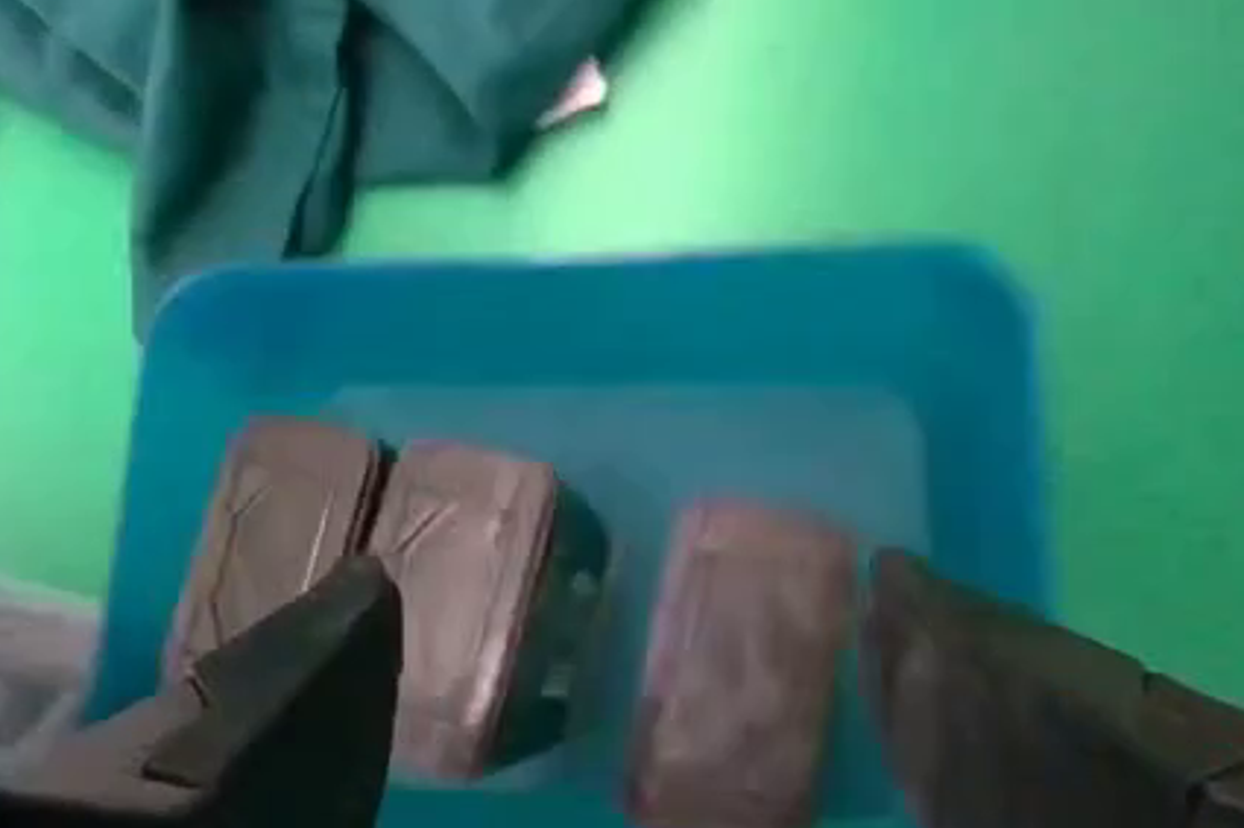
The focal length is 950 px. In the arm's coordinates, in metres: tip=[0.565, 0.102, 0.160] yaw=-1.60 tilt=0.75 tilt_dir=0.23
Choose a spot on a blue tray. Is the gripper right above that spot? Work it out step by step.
Blue tray: pixel (806, 381)
Where the gripper would land: (675, 662)
Offset right in the picture ~ 0.030 m
Offset up in the picture ~ 0.081 m
Picture right, in the arm's axes = (cos(yaw), sin(yaw)) = (cos(-1.60), sin(-1.60)) = (-0.029, -1.000)
Picture up, in the arm's axes = (-sin(yaw), cos(yaw)) = (1.000, -0.029)
Move = offset right * picture right + offset up * picture up = 0.030 * (-0.029, -1.000) + 0.081 * (1.000, -0.029) = (0.080, -0.032) m
Target = tip + move = (0.565, 0.102) + (0.080, -0.032) = (0.645, 0.070) m
Distance to move = sqrt(0.080**2 + (-0.032)**2) = 0.086 m
Lined up (within 0.02 m)? 0.086 >= 0.02, so no
